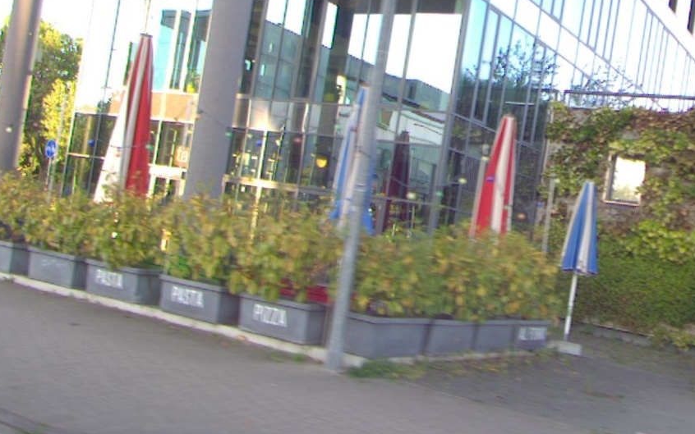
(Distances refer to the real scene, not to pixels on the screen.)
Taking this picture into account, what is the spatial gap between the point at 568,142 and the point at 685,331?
5786 mm

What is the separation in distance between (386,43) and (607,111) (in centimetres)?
1448

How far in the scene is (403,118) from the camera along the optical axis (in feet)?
61.4

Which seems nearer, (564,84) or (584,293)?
(584,293)

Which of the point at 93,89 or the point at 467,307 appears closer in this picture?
the point at 467,307

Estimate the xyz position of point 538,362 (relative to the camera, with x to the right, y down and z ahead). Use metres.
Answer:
(2.62, 1.92, 10.82)

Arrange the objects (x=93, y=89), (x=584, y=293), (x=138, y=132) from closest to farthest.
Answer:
1. (x=138, y=132)
2. (x=584, y=293)
3. (x=93, y=89)

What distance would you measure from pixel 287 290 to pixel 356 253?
127cm

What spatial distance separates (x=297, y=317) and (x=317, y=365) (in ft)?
2.03

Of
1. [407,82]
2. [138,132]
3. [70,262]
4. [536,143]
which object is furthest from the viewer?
[536,143]

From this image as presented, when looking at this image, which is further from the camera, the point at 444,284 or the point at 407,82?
the point at 407,82

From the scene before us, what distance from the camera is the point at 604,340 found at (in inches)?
781

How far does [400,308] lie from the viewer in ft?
27.2

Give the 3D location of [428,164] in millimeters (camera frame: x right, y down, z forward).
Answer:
(1945, -1208, 19207)

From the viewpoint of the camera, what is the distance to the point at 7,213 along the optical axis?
12.2 meters

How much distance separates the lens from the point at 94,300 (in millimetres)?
10765

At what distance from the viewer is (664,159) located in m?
19.8

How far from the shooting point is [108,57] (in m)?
25.4

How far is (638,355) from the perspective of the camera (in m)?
17.7

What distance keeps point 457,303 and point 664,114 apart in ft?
43.3

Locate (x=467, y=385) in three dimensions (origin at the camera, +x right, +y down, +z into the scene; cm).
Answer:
(123, 166, 820)

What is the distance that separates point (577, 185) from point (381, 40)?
46.8ft

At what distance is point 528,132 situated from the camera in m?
22.4
